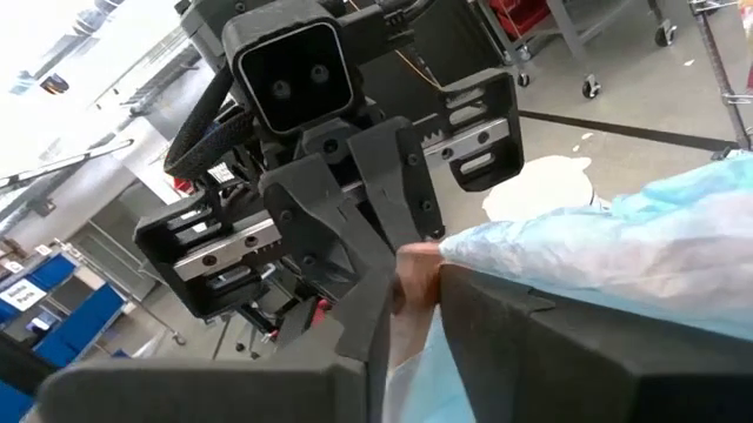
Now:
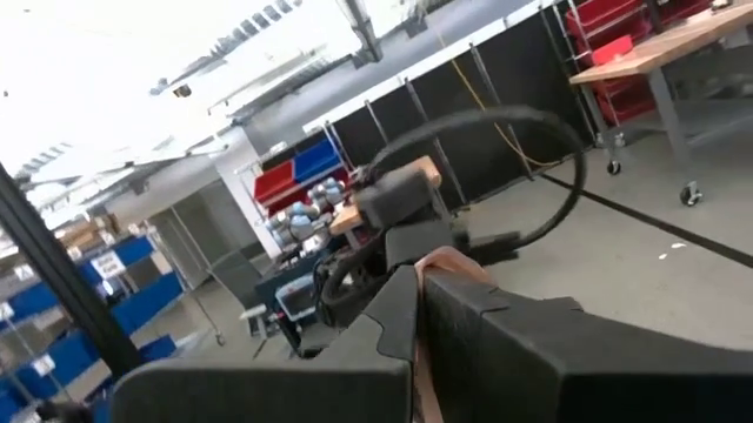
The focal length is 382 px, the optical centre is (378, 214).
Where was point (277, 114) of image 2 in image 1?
[182, 95]
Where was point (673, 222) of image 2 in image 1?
[580, 117]
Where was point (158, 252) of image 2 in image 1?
[82, 267]
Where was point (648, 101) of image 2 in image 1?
[543, 8]
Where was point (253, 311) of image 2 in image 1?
hidden
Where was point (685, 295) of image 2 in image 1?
[598, 176]
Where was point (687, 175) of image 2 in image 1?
[585, 70]
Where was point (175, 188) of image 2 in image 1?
[88, 200]
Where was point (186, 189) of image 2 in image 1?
[97, 196]
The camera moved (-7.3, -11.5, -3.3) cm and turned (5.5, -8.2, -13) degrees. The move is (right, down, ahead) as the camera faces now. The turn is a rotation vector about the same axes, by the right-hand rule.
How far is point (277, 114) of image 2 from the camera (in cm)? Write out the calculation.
Same point in image 1: (182, 95)
Lens distortion: small
With the camera's turn undone = (182, 95) rotated by (-5.5, 8.2, 13) degrees = (275, 108)
Parallax in y = 108 - 114 = -6 px, too small to triangulate
Depth by eye ≈ 474.9 cm
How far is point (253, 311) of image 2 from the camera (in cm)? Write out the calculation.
Same point in image 1: hidden, so can't triangulate
Depth by eye ≈ 286.2 cm
